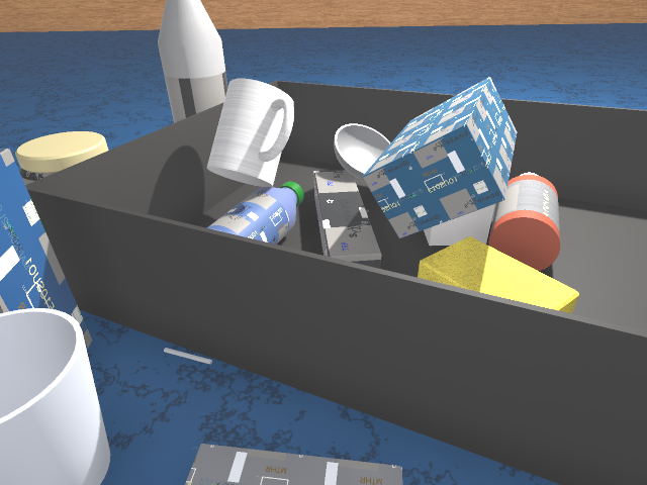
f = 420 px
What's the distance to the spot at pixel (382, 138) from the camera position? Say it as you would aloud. Five hundred fifty-eight millimetres.
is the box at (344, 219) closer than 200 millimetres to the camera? No.
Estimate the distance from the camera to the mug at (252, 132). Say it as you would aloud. Four hundred sixteen millimetres.
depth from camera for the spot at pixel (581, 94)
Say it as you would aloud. One thousand one millimetres.
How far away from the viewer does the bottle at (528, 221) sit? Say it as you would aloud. Three hundred eighty-five millimetres.
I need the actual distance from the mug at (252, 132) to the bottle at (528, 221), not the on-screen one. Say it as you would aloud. Two hundred seventy-three millimetres.
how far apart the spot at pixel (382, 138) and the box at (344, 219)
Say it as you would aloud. One hundred seventy-eight millimetres.
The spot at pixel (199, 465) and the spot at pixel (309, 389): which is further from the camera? The spot at pixel (309, 389).
